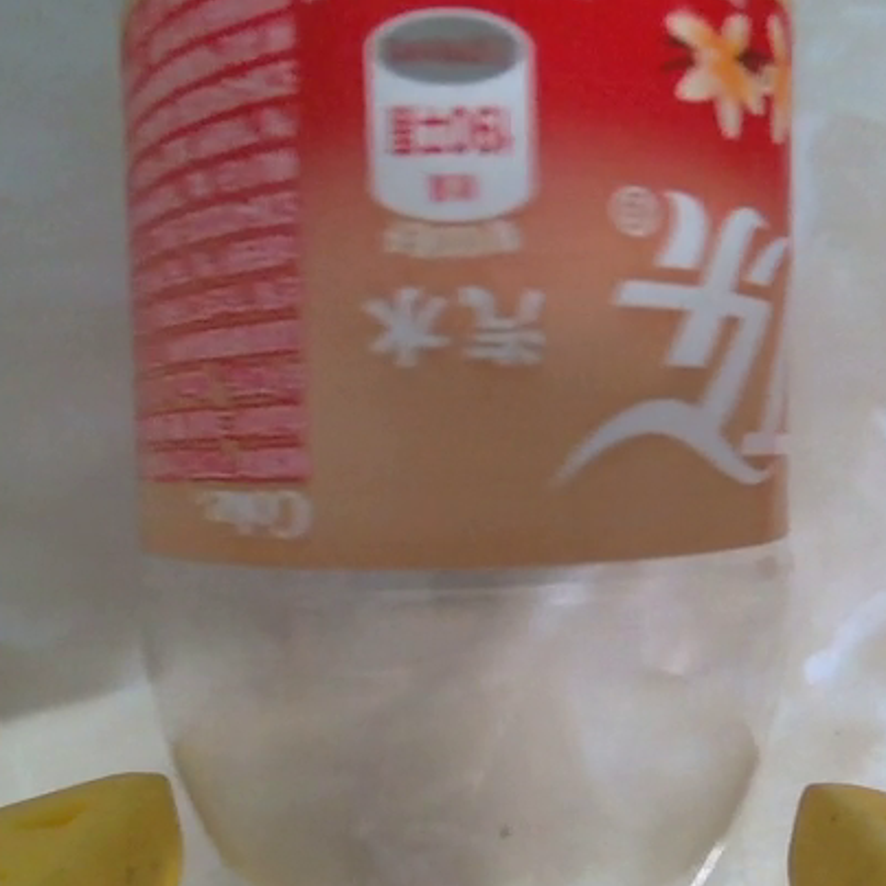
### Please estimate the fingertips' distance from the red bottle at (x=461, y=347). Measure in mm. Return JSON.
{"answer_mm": 53}

